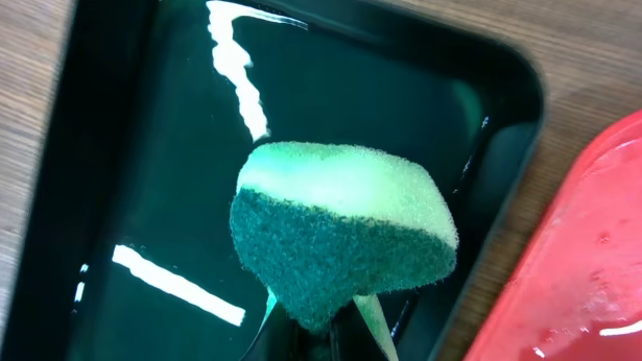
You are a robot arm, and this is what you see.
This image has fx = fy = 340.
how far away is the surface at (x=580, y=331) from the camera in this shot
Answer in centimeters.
16.6 cm
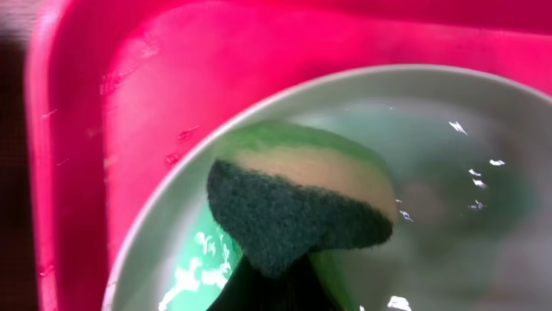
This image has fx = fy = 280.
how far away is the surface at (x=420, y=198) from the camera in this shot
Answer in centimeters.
10.2 cm
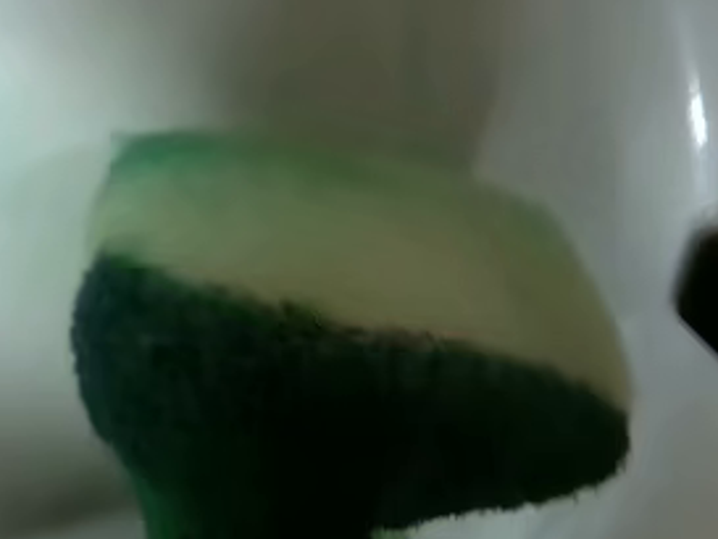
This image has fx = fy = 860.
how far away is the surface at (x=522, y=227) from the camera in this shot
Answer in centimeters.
11.4 cm
